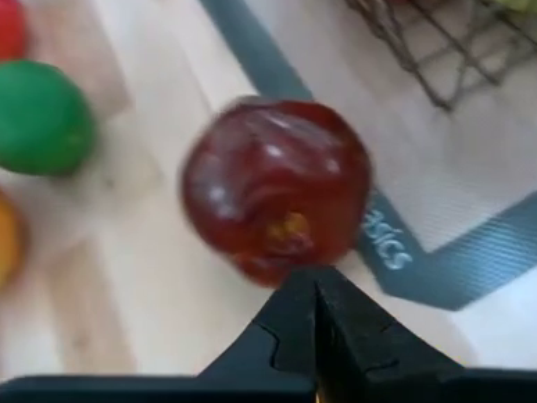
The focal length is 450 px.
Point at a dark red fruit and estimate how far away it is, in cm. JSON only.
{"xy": [276, 193], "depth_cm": 15.8}
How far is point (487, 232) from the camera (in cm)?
18.7
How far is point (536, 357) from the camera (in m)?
0.163
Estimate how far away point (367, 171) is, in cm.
17.1
